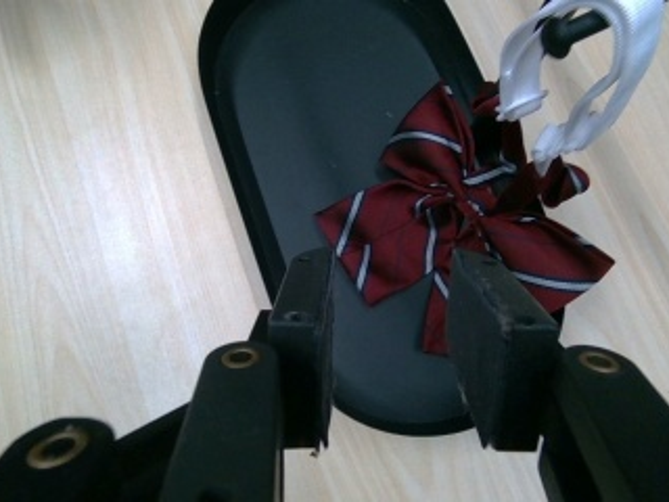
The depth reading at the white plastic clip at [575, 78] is 29.2 centimeters.
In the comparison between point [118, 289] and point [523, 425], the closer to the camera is point [523, 425].
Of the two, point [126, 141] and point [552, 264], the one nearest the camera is point [552, 264].
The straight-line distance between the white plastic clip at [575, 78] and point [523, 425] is 29.0 centimeters.
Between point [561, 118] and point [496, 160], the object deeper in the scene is point [561, 118].
